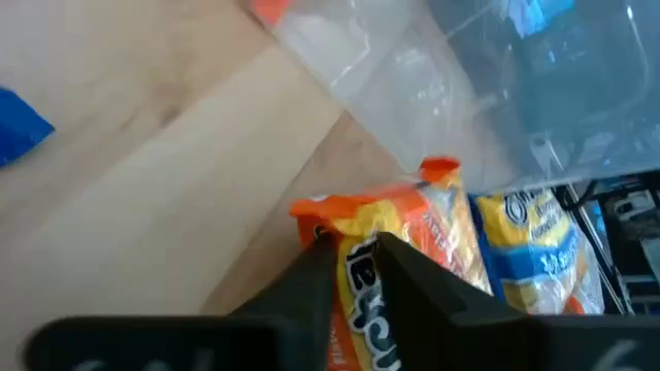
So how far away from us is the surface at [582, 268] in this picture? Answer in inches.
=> 9.1 in.
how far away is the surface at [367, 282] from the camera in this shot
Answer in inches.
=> 3.7 in.
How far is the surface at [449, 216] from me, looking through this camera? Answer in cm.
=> 12.6 cm.
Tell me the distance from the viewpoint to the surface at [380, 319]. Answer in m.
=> 0.093 m.
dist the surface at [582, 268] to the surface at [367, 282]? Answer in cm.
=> 21.7 cm.
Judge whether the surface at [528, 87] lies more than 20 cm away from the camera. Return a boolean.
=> True
